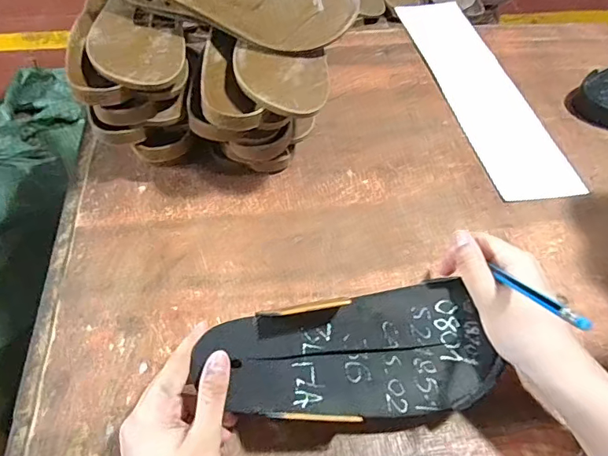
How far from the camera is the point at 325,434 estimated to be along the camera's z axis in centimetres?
38.2

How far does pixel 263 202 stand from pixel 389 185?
14.1 centimetres

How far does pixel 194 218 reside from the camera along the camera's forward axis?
490 mm

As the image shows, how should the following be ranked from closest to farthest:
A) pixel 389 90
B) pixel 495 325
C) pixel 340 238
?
pixel 495 325 → pixel 340 238 → pixel 389 90

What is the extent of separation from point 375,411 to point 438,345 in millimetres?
70

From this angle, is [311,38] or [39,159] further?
[39,159]

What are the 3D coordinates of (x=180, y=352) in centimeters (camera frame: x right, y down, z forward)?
(-9.2, 9.3, 35.5)

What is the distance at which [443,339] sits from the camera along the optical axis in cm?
37.9

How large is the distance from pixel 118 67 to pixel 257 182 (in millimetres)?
183

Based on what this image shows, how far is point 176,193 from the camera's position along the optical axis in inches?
20.06

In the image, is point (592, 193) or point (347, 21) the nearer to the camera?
point (347, 21)

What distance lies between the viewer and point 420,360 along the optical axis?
0.374 metres

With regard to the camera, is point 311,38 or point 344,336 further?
point 311,38

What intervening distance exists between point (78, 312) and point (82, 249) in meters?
0.069

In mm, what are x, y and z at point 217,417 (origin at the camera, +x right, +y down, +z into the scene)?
(-60, 131, 335)

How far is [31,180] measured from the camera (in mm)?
766

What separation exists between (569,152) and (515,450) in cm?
36.5

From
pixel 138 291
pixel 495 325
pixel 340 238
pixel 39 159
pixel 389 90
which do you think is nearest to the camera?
pixel 495 325

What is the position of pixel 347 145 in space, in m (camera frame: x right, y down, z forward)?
(0.051, -0.097, 0.564)

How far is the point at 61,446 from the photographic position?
362 millimetres

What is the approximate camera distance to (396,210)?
0.515 m

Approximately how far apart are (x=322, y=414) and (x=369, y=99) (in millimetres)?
406

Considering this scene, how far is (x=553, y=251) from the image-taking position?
0.497 meters
